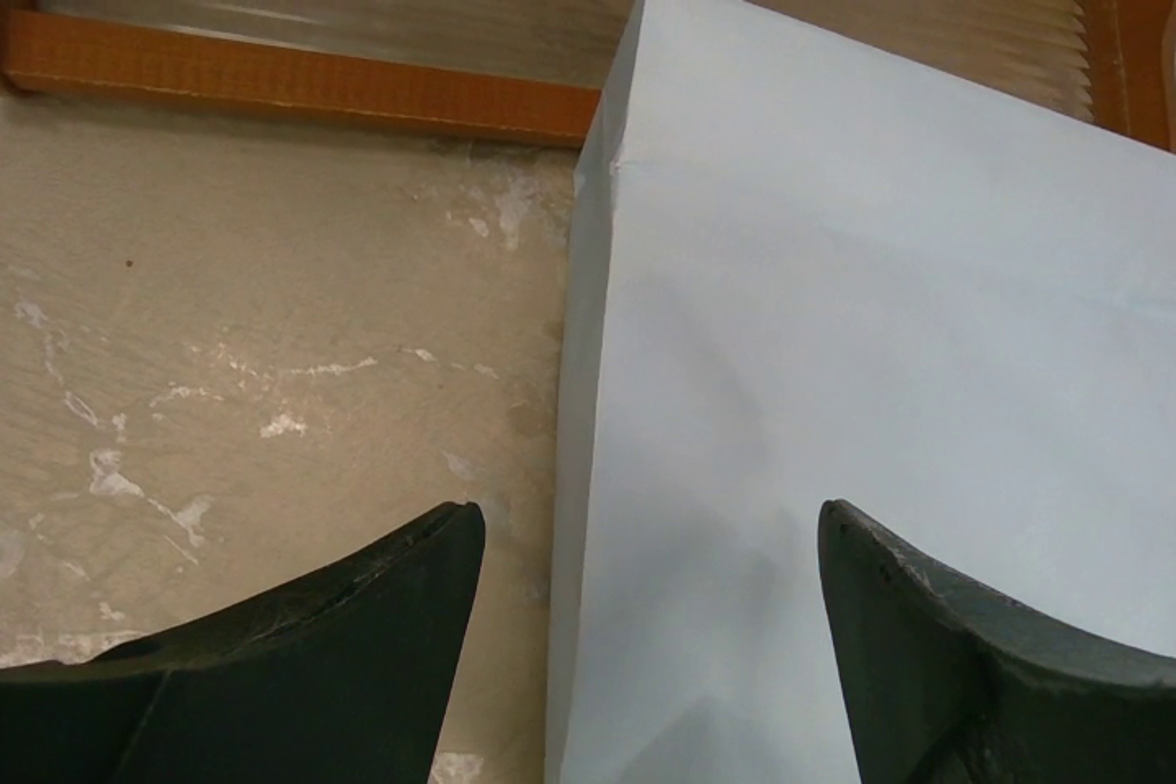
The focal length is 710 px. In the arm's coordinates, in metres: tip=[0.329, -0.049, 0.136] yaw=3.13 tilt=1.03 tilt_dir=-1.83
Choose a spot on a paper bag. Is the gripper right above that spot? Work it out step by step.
Paper bag: pixel (890, 281)
Where the gripper would land: (620, 511)
Offset right in the picture ≈ 0.072 m
Offset up in the picture ≈ 0.062 m
Picture right, in the arm's axes = (cos(yaw), sin(yaw)) = (cos(3.13), sin(3.13)) = (-1.000, 0.012)
Picture up, in the arm's axes = (-sin(yaw), cos(yaw)) = (-0.012, -1.000)
Move = offset right × picture right + offset up × picture up = 0.072 × (-1.000, 0.012) + 0.062 × (-0.012, -1.000) = (-0.073, -0.061) m
Target = tip + move = (0.329, -0.049) + (-0.073, -0.061) = (0.256, -0.110) m
Distance to move = √((-0.073)² + (-0.061)²) = 0.095 m
Lined up (within 0.02 m)? 0.095 ≥ 0.02, so no
